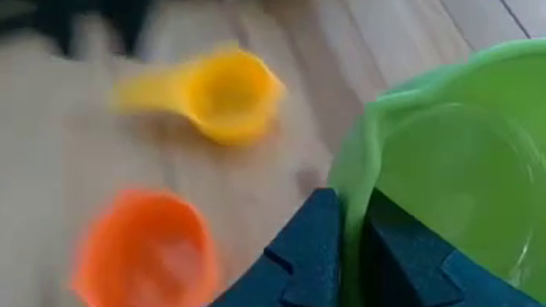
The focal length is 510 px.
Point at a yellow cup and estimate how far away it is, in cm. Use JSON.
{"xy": [220, 88], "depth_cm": 42.5}
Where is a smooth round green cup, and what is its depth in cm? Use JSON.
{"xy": [537, 146], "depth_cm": 13.5}
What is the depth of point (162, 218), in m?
0.352
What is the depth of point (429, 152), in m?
0.132
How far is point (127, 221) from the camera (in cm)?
34.3
